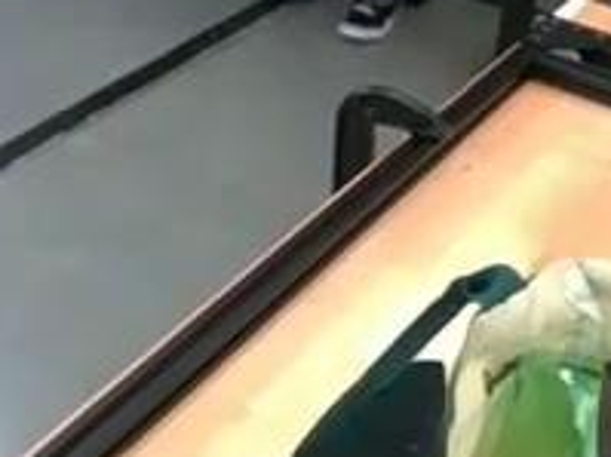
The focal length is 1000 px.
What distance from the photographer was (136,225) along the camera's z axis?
2.051 m

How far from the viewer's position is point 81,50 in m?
2.651

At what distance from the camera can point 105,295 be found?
1.874 m

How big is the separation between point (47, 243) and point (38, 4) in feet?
3.619

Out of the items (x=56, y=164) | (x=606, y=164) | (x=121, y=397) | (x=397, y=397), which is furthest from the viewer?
(x=56, y=164)

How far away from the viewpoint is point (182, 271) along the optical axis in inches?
76.10

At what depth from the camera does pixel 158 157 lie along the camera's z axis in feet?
7.394

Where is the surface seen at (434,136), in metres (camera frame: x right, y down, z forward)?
(0.092, -0.064, 0.692)

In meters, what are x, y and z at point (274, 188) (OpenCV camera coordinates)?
(-0.059, -0.085, 2.159)

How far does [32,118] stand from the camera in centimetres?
237.7

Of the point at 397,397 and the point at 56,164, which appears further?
the point at 56,164

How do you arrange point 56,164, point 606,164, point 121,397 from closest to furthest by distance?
point 121,397 → point 606,164 → point 56,164

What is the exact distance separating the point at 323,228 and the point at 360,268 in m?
0.034

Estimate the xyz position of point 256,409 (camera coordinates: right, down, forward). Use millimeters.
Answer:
(-23, 92, 510)

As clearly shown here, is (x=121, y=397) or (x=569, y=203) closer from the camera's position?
(x=121, y=397)

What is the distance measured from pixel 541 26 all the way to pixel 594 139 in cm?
15.5

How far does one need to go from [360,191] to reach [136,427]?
225 mm

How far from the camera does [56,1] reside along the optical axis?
288.3 cm

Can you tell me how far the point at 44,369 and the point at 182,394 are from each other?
1268mm

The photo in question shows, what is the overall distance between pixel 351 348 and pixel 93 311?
135.8cm

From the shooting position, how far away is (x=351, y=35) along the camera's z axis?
2.748 metres

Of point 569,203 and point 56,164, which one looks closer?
point 569,203

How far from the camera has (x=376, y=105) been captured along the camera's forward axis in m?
0.704
